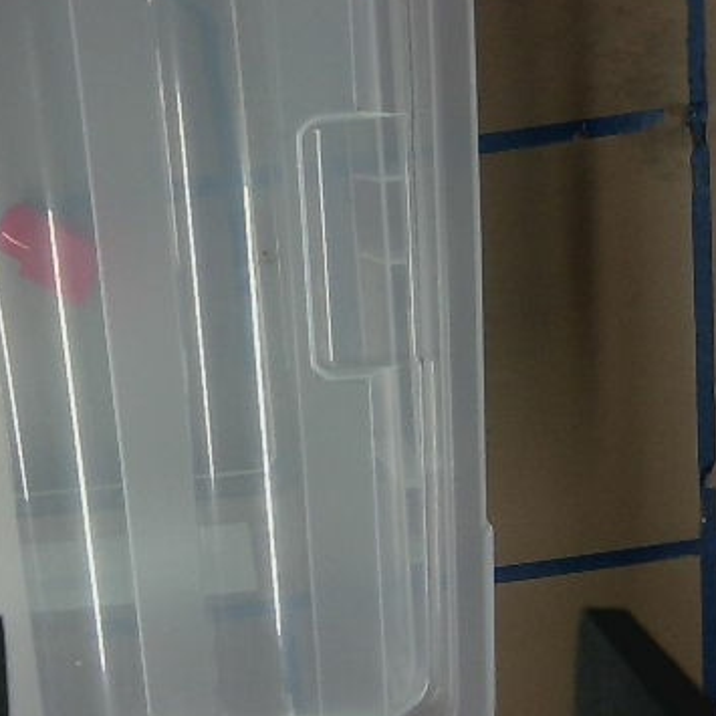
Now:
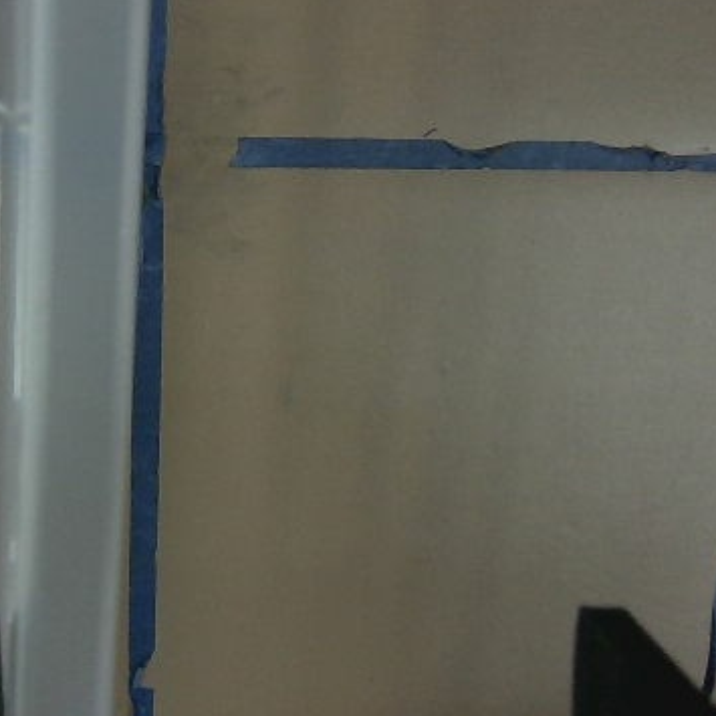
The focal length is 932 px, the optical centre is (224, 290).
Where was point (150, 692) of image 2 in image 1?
[713, 492]
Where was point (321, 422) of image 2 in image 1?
out of view
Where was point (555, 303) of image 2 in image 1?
out of view
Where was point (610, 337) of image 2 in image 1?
out of view
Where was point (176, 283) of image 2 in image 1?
out of view
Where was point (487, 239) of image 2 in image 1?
out of view
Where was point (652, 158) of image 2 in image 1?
out of view
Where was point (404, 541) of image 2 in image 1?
out of view
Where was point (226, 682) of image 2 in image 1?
out of view
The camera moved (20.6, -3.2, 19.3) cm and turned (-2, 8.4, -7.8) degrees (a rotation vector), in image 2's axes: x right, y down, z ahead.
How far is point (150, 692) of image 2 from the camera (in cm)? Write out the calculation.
Match in image 1: (713, 492)
Lens distortion: small
With the camera's turn undone = (713, 492) rotated by (2, -8.4, 7.8) degrees = (521, 498)
Shift in x = 521 - 150 = 371 px
Pixels from centre = 521 - 224 = 297 px
Depth = (focal length × move right - pixels from centre × move ahead) / shift = (932 × 20.6 - 297 × 19.3) / 371 = (19199.2 - 5732.1) / 371 = 13467.1 / 371 = 36.3 cm
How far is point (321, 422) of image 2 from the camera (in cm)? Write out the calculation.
Match in image 1: out of view, so can't triangulate
Estimated depth ≈ 34.3 cm
